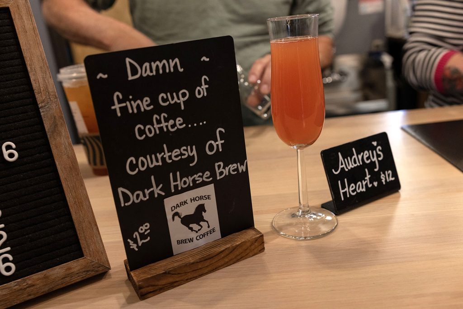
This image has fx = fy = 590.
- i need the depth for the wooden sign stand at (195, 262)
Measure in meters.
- Roughly 0.545 m.
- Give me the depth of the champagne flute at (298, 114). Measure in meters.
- Roughly 0.601 m.
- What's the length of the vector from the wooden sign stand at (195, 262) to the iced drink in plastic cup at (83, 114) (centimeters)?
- Roughly 30.1 cm.
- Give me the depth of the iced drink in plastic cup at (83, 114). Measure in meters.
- Roughly 0.755 m.
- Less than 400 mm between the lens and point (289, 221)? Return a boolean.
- False
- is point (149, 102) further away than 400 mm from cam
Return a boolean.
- True
